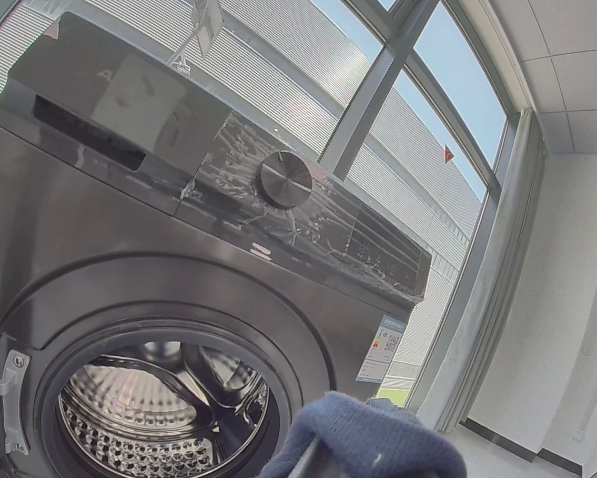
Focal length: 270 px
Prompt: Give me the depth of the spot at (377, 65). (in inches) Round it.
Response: 49

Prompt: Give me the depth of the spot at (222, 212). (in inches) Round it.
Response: 11

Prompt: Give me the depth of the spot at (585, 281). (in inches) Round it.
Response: 56

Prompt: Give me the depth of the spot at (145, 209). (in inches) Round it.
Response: 10

